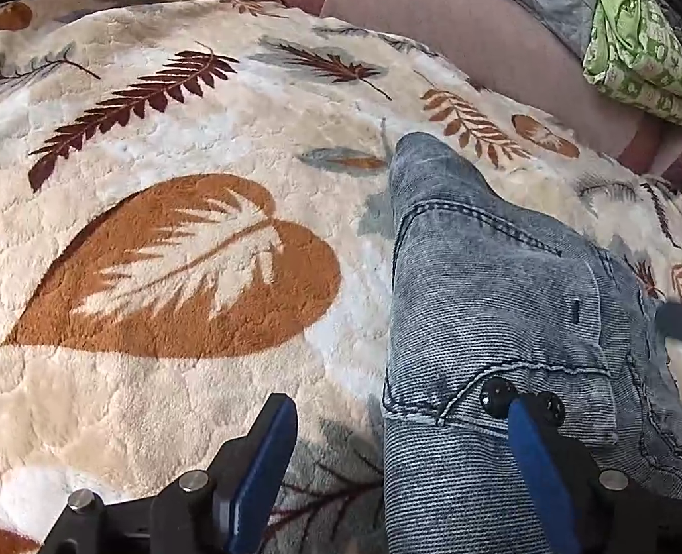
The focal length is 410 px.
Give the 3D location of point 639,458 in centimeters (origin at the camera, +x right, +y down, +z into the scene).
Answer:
(11.6, 7.2, 11.6)

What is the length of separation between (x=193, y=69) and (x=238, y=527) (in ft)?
1.085

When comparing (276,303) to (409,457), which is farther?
(276,303)

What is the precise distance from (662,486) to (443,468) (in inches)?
3.89

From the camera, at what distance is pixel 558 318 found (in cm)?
14.9

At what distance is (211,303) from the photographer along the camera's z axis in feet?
0.541

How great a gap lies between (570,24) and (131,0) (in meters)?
0.644

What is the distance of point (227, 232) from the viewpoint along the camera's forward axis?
194 millimetres

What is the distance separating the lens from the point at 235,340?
0.520 feet

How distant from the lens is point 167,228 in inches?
7.16

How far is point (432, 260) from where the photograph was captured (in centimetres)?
16.2

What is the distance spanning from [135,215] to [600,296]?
8.90 inches

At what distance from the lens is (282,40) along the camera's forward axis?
0.399 metres

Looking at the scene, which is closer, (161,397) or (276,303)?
(161,397)

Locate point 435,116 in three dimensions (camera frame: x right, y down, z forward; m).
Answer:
(0.094, -0.167, 0.390)

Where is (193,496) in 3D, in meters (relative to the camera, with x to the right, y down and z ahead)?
(-0.032, 0.044, 0.071)

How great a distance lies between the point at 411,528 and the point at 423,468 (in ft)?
0.064

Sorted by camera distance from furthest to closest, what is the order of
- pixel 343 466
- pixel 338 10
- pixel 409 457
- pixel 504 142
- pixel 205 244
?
1. pixel 338 10
2. pixel 504 142
3. pixel 205 244
4. pixel 343 466
5. pixel 409 457

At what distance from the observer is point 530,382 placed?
0.127m

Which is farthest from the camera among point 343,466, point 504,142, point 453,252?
point 504,142

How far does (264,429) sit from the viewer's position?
96 mm

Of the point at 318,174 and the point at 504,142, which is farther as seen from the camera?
the point at 504,142

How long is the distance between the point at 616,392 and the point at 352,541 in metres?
0.120
